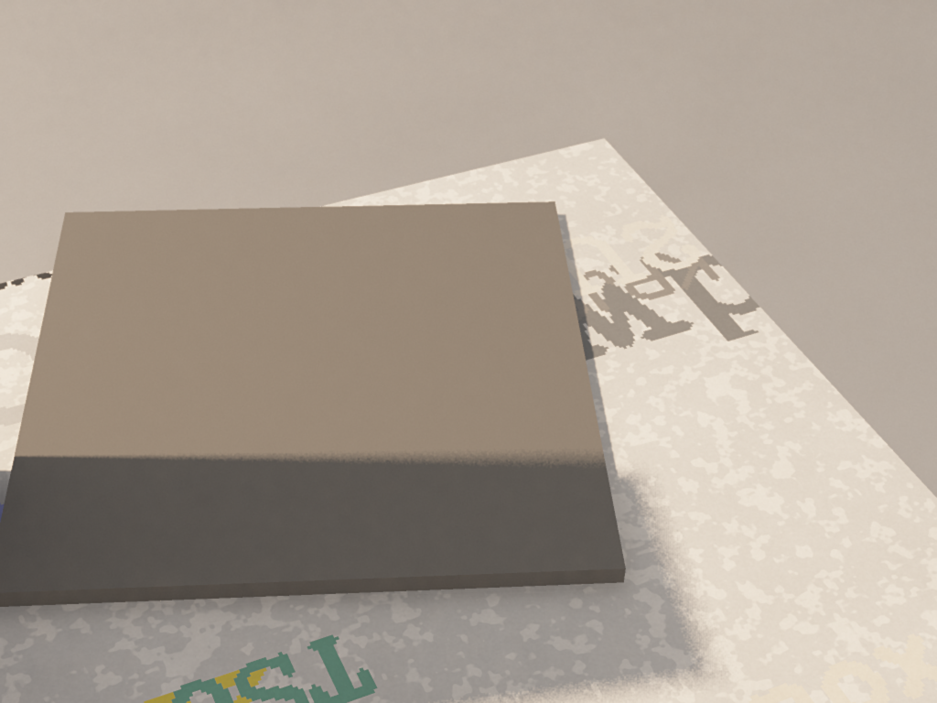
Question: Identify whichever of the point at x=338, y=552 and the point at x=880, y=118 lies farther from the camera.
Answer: The point at x=880, y=118 is farther.

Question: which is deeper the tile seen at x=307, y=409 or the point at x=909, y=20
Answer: It would be the point at x=909, y=20.

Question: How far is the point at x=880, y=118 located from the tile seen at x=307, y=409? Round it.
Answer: I get 0.18 metres.

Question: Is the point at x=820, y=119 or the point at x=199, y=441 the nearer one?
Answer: That's the point at x=199, y=441.

